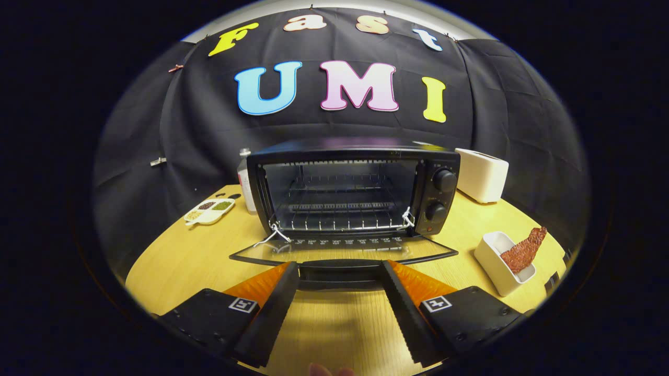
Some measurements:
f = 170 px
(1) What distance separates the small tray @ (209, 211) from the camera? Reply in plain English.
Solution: The small tray @ (209, 211) is at a depth of 38.8 cm.
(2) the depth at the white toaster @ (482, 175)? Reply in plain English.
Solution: Seen from the camera, the white toaster @ (482, 175) lies at a depth of 38.4 cm.
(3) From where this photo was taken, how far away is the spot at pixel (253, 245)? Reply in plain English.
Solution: Seen from the camera, the spot at pixel (253, 245) lies at a depth of 28.7 cm.
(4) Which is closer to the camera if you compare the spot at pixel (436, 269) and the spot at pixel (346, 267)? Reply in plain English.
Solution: Measured from the camera, the closer of the spot at pixel (436, 269) and the spot at pixel (346, 267) is the spot at pixel (346, 267).
